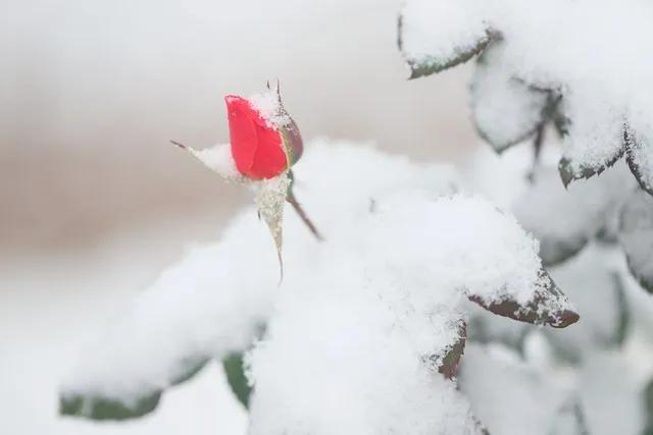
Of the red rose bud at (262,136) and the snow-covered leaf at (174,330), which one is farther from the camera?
The snow-covered leaf is farther.
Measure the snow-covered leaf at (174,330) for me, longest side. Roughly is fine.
Best guess, 9 centimeters.
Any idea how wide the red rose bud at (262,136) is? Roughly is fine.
It's about 2 centimeters across.
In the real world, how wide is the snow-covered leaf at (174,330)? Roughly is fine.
Approximately 3 centimeters.
